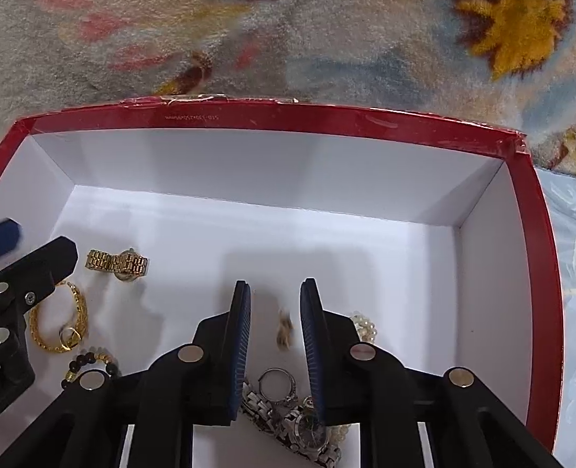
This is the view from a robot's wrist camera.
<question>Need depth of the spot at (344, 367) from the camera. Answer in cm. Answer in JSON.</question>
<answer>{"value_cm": 7.8}</answer>
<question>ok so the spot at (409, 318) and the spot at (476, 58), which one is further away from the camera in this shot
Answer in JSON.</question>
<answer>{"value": "spot at (409, 318)"}</answer>
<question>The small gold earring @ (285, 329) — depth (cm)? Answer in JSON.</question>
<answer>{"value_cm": 18.0}</answer>
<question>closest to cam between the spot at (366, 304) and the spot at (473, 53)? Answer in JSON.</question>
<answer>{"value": "spot at (473, 53)"}</answer>
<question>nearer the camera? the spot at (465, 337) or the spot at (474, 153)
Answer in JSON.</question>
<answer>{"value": "spot at (474, 153)"}</answer>
